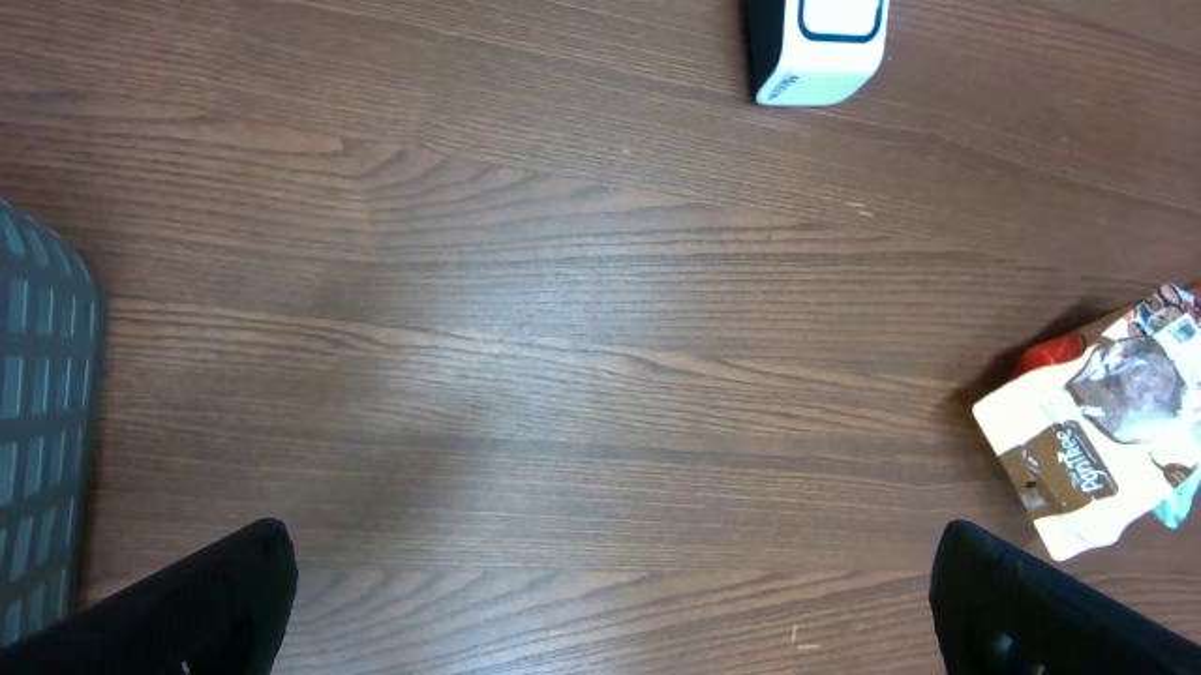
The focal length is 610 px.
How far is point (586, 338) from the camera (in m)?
0.449
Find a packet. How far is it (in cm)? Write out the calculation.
Position in the image: (1091, 424)
Endpoints: (1075, 335), (1168, 525)
Span in the image = √((1168 − 1075)² + (525 − 335)²) = 212 px
Actual span ≈ 18.3 cm
Distance = focal length × actual span / span in the image = 610 × 18.3 / 212 = 52.7 cm
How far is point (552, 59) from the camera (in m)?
0.455
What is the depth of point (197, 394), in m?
0.377
